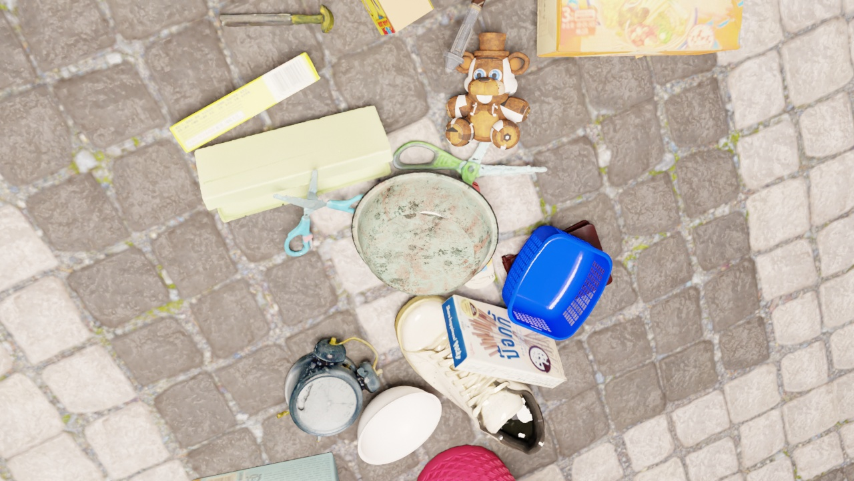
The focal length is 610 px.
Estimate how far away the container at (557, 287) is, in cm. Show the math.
Edge pixels: (557, 228), (557, 340)
True size parallel to the image plane ≈ 12.7 cm
Apparent size = 340 − 228 = 112 px
Distance = focal length × true size ÷ apparent size = 610 × 12.7 ÷ 112 = 69.2 cm
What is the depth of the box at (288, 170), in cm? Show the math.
Edge pixels: (200, 189), (387, 138)
True size parallel to the image plane ≈ 19.5 cm
Apparent size = √((387 − 200)² + (189 − 138)²) = 194 px
Distance = focal length × true size ÷ apparent size = 610 × 19.5 ÷ 194 = 61.3 cm
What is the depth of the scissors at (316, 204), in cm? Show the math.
Edge pixels: (290, 256), (362, 194)
True size parallel to the image plane ≈ 9.7 cm
Apparent size = √((362 − 290)² + (256 − 194)²) = 95 px
Distance = focal length × true size ÷ apparent size = 610 × 9.7 ÷ 95 = 62.3 cm
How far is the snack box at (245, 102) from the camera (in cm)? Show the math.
Edge pixels: (176, 141), (313, 64)
True size parallel to the image plane ≈ 15.2 cm
Apparent size = √((313 − 176)² + (141 − 64)²) = 157 px
Distance = focal length × true size ÷ apparent size = 610 × 15.2 ÷ 157 = 59.1 cm
